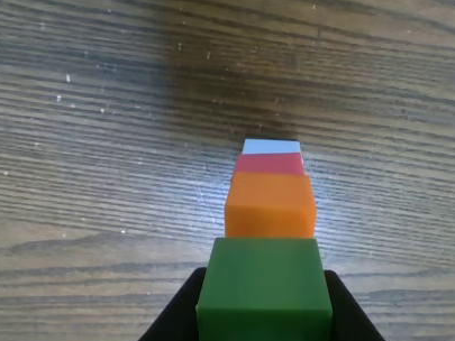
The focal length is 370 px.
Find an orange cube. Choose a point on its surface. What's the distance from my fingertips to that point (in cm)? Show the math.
Where the fingertips would meet: at (263, 290), depth ≈ 9.9 cm
Orange cube: at (270, 211), depth ≈ 11.6 cm
Forward = object depth - fingertip depth = 11.6 - 9.9 = 1.7 cm
Right of the fingertips ≈ 0.2 cm
Down from the fingertips ≈ -2.0 cm
Distance = √(forward² + right² + down²) = √(1.7² + 0.2² + (-2.0)²) = 2.6 cm
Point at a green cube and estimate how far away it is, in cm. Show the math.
Position in the image: (265, 304)
Opposite edges: (198, 306), (330, 306)
Size in pixels = 330 - 198 = 132 px
Real size ≈ 2.8 cm
Distance from the camera = focal length × real size / size in pixels = 370 × 2.8 / 132 = 7.8 cm
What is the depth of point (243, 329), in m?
0.079
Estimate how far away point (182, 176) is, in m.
0.183
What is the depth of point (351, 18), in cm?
15.5
